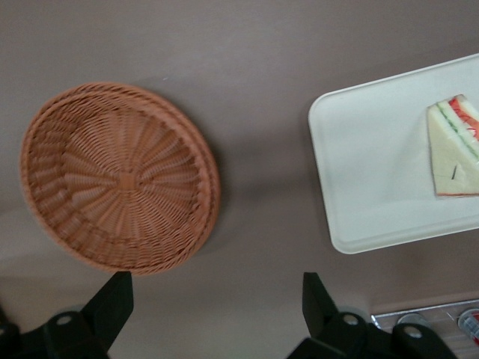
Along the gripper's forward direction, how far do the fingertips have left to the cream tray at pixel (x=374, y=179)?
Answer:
29.3cm.
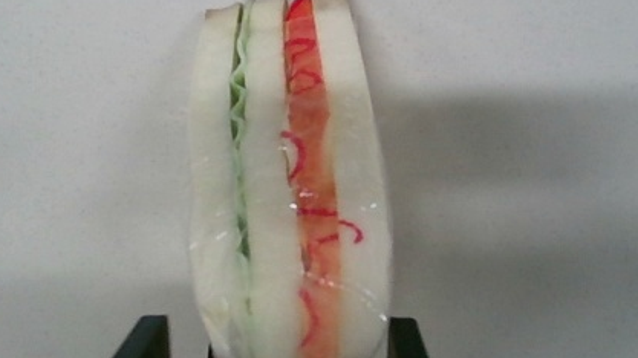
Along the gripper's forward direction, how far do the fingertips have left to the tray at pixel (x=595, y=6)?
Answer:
4.3cm.
